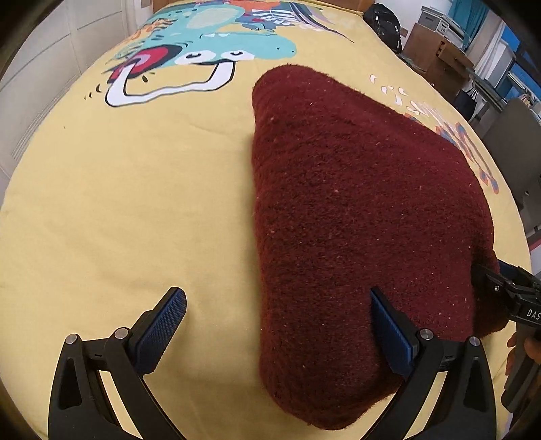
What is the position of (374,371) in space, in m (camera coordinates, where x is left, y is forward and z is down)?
(-0.050, 0.075, 0.070)

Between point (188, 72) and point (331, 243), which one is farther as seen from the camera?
point (188, 72)

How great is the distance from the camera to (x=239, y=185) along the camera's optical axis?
0.174 m

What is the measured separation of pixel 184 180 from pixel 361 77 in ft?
1.318

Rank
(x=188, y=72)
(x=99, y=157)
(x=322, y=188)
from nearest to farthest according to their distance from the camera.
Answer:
(x=322, y=188), (x=99, y=157), (x=188, y=72)

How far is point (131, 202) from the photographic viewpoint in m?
0.156

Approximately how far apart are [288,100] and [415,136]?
0.373 feet

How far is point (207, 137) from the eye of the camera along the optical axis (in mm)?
193

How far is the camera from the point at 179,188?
0.548 feet

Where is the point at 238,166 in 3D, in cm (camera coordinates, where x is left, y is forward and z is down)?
(3.0, 18.3, -5.6)

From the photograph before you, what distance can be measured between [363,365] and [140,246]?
17.1 cm

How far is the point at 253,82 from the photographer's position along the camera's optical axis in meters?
0.247

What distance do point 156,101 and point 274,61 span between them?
0.224 m

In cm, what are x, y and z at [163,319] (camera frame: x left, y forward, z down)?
(5.2, 8.4, 4.4)

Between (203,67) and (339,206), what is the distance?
0.343 m

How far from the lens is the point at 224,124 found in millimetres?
203

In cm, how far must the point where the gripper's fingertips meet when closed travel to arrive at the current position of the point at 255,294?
2.0

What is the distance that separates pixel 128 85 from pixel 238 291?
392mm

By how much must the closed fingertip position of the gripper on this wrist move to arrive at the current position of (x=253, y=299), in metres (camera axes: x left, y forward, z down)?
(0.013, 0.010, 0.016)

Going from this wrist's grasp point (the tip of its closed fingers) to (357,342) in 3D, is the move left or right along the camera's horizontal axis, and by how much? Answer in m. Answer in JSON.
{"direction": "right", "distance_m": 0.041}

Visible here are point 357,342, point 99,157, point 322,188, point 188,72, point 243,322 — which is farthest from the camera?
point 188,72

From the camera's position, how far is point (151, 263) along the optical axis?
140mm

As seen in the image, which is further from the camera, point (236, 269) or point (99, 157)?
point (99, 157)

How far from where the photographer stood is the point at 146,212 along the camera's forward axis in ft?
0.507

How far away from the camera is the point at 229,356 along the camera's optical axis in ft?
0.402

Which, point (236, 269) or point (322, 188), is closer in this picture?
point (322, 188)

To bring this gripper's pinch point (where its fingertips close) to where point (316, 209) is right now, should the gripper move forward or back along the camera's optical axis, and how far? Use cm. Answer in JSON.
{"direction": "back", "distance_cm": 2.8}
